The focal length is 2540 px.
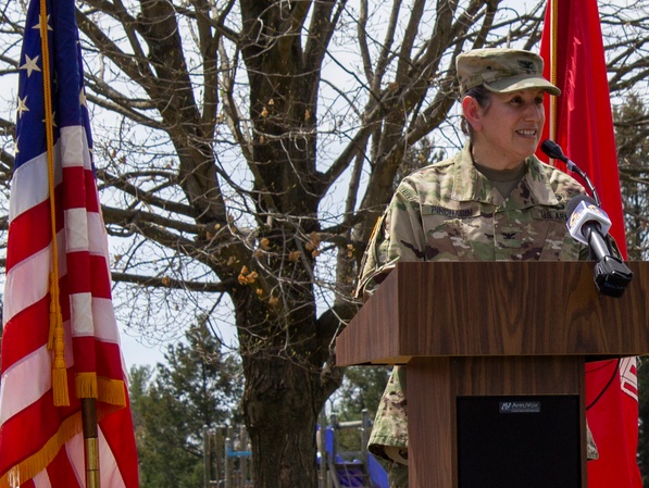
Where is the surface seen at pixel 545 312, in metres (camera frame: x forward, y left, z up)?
(5.47, -0.47, -0.15)

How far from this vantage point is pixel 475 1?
1565 centimetres

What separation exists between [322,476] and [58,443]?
2218 inches

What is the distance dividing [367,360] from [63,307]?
2.59 metres

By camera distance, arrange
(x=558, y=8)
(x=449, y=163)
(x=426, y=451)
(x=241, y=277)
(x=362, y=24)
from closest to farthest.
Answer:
(x=426, y=451) → (x=449, y=163) → (x=558, y=8) → (x=241, y=277) → (x=362, y=24)

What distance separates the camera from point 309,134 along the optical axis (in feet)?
45.8

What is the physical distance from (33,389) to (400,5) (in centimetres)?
886

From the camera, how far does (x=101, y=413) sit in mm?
8767

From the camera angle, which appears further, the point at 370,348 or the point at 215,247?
the point at 215,247

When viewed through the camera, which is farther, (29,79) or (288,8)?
(288,8)

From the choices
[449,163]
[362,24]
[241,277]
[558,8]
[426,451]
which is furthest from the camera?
[362,24]

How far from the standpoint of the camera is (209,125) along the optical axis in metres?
14.5

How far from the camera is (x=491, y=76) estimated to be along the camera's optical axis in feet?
23.1

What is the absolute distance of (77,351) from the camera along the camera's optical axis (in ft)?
27.6

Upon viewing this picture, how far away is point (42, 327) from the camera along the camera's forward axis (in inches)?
332

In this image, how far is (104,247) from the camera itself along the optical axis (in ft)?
28.9

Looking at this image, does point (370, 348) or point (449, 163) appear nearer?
point (370, 348)

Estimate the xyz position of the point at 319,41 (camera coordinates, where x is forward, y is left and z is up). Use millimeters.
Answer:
(15993, 34, 1271)

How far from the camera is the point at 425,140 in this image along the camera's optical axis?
17379 mm

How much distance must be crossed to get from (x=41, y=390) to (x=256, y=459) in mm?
8216

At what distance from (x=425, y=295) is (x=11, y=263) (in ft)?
11.1

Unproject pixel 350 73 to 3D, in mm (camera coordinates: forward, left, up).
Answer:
(15177, -156, 1018)

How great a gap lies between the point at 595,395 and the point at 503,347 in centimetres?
380
